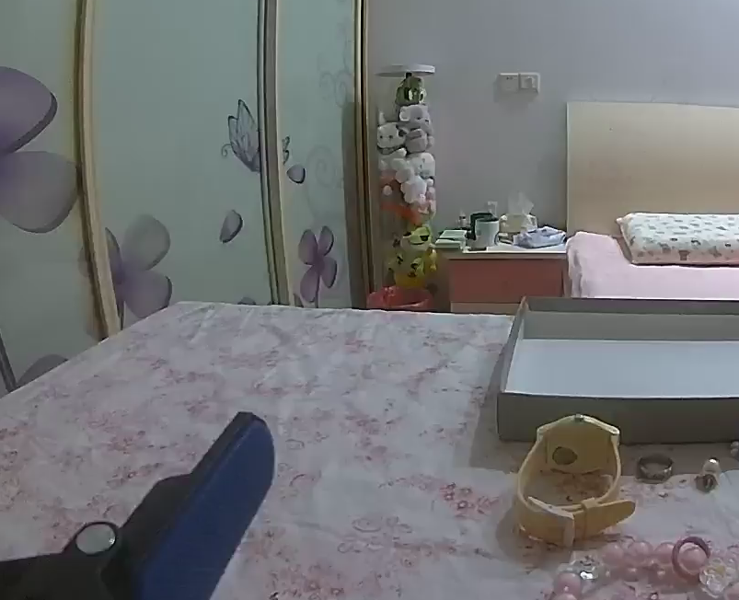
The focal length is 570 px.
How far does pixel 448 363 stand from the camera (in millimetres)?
476

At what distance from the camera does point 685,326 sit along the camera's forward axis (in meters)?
0.463

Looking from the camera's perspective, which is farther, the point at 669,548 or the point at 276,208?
the point at 276,208

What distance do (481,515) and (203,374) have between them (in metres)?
0.292

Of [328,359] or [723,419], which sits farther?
[328,359]

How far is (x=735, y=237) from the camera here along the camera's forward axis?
1.659 meters

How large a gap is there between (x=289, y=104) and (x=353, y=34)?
0.723 meters

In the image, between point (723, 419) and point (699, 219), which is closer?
point (723, 419)

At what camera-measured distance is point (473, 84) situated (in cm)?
221.9

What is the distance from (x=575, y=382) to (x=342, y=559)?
0.240m

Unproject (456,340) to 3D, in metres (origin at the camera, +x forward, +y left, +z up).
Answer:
(0.527, -0.081, -0.038)

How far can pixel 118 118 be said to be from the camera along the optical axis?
1027mm

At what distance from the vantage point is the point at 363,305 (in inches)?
98.08

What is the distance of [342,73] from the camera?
7.034 ft

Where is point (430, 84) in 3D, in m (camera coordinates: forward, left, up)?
(2.274, -0.231, 0.912)

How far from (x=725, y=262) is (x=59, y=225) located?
1903 mm

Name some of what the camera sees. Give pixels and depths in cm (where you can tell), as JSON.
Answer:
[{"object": "yellow watch", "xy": [574, 480], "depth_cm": 29.6}, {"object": "ring", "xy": [657, 468]}]

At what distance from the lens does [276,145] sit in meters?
1.645
